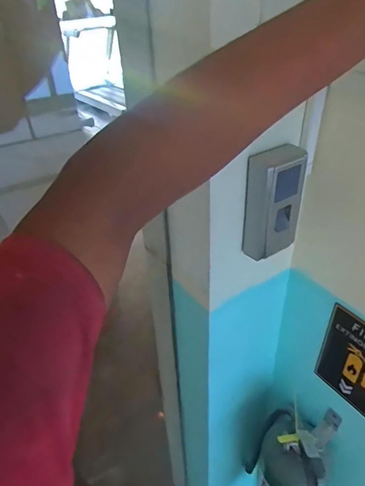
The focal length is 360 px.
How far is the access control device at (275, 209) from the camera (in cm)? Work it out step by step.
Endpoints: (278, 146), (269, 256)
Real size ≈ 15.1 cm
Size in the image = √((278 - 269)² + (256 - 146)²) = 110 px
Distance = focal length × real size / size in the image = 360 × 15.1 / 110 = 49.4 cm
